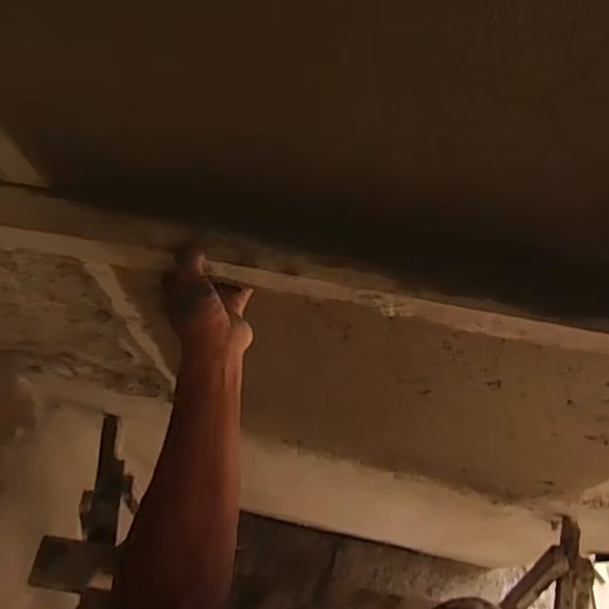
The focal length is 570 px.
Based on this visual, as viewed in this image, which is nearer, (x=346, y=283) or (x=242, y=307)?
(x=346, y=283)

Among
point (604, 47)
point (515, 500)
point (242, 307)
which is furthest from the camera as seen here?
point (515, 500)

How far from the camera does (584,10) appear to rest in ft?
0.98

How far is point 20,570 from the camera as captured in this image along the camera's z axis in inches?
67.25

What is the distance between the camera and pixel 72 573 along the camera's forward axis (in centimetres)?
149.9

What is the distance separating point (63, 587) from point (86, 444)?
0.40 metres

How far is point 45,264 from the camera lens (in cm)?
87.0

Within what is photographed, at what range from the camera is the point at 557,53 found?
33.4cm

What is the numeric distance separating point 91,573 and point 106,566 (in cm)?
4.2

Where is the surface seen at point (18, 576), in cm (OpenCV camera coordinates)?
(-82.0, 79.5, 171.1)

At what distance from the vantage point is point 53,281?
3.012 feet

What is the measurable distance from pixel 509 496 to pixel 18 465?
1.36m

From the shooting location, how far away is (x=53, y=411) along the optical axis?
5.557ft

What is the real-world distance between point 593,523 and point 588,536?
0.150ft

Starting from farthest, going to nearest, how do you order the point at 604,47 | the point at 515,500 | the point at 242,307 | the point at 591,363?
1. the point at 515,500
2. the point at 591,363
3. the point at 242,307
4. the point at 604,47

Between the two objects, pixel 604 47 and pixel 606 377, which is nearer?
pixel 604 47

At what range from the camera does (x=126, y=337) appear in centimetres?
106.2

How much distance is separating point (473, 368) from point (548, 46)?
1.773ft

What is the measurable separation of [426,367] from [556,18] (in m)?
0.61

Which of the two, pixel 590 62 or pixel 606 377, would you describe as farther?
pixel 606 377

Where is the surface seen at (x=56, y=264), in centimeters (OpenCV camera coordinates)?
(-35.0, -5.4, 86.0)

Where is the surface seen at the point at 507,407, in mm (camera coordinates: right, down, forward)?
(337, 172, 899)

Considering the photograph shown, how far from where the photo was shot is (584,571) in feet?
4.45
